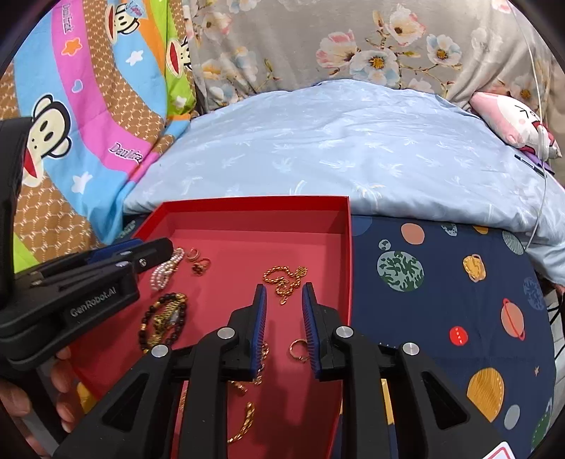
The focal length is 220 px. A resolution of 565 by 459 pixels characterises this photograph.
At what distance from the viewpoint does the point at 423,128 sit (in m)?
0.42

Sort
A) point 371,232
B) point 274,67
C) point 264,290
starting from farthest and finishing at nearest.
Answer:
point 274,67 → point 371,232 → point 264,290

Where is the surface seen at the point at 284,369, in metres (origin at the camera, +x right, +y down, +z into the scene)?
(0.000, 0.099, 0.143)

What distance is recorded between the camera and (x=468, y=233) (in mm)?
208

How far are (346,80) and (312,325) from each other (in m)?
0.99

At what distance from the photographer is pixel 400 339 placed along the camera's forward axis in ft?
0.47

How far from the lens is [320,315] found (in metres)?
0.09

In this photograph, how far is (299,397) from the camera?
125 mm

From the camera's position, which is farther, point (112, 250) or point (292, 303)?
point (292, 303)

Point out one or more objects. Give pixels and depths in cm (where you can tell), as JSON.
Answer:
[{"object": "pink plush toy", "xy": [512, 120]}, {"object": "pale blue quilt", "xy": [335, 152], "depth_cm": 32.5}, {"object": "gold earring", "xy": [298, 350], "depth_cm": 15.3}, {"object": "gold bangle", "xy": [248, 421]}, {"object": "gold chain", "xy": [284, 279]}]

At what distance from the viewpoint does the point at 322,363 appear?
2.61 inches

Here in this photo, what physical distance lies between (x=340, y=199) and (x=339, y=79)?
86.1 cm

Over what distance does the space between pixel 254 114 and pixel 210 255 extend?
0.57 meters

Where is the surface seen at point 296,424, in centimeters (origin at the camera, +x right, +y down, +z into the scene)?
(0.9, 12.8, 10.9)

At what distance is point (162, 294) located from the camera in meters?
0.21

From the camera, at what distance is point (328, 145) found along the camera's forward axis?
1.143 feet

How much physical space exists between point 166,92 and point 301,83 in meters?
0.58

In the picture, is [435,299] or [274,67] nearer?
[435,299]
